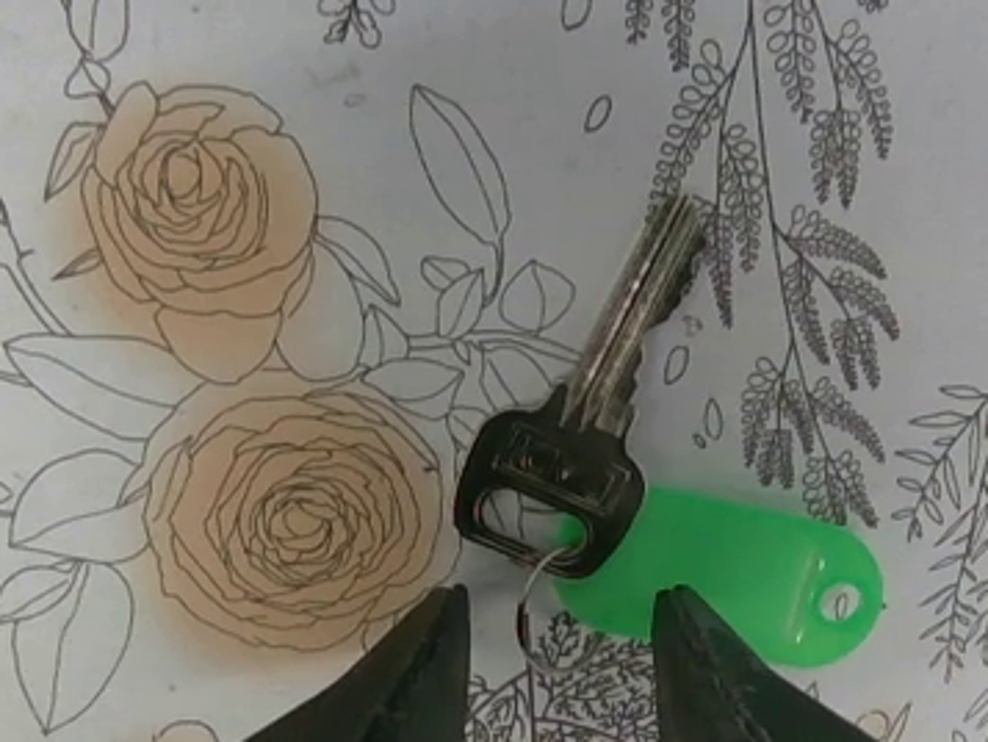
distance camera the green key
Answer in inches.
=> 6 inches.
